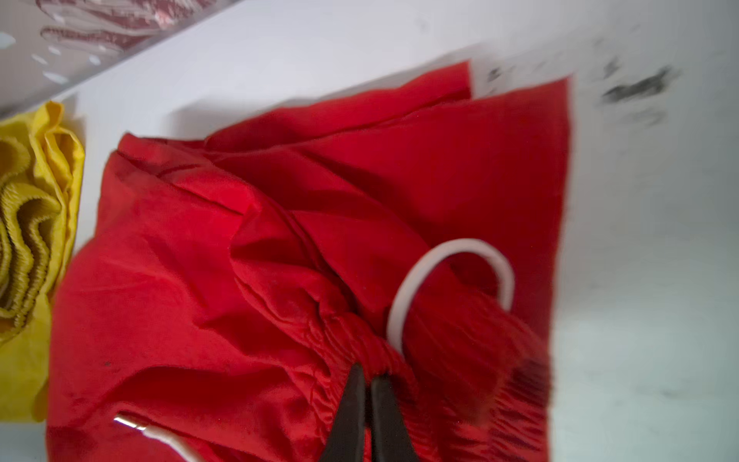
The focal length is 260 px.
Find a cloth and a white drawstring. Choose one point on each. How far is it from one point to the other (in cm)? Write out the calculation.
Cloth: at (265, 230), depth: about 13.2 cm
White drawstring: at (460, 246), depth: about 11.8 cm
Difference in the image plane: about 9.5 cm
Depth difference = 13.2 - 11.8 = 1.4 cm
Distance = sqrt(difference in the image plane^2 + depth difference^2) = sqrt(9.5^2 + 1.4^2) = 9.6 cm
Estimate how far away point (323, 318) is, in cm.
11.9
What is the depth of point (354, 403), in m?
0.07
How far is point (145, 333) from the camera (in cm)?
15.5
